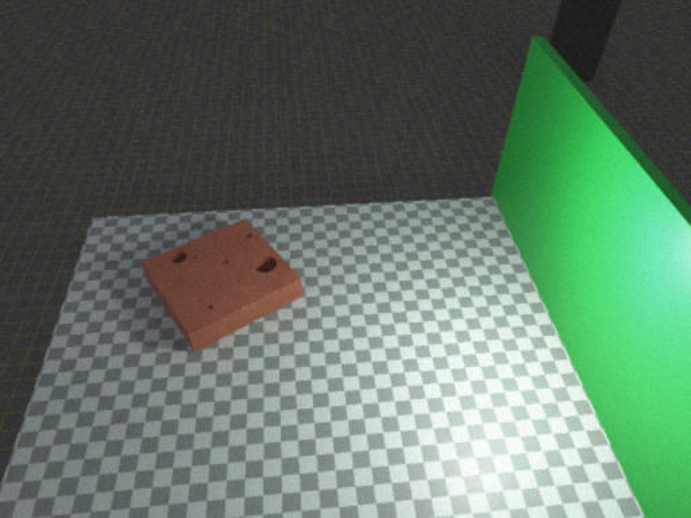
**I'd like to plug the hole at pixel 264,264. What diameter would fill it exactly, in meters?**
0.042

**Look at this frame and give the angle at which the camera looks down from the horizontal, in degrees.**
45

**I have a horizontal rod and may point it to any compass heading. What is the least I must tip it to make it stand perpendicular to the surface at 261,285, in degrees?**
90

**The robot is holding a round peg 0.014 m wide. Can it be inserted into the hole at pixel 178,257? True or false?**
true

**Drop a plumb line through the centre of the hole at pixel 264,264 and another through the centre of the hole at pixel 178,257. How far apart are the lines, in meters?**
0.156

